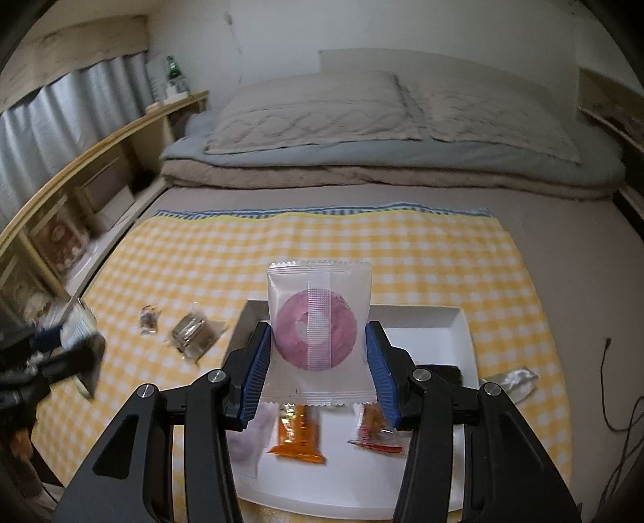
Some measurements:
The yellow checked cloth at pixel (362, 245) sits deeper in the scene than the crumpled silver wrapper at pixel (511, 381), by 240 mm.
Pixel (198, 120) sits deeper in the scene than pixel (320, 353), by 726 mm.
Pixel (258, 171) sits deeper in the scene than pixel (493, 244), by 294 mm.
Pixel (456, 99) sits deeper in the scene than pixel (450, 227), by 139 mm.
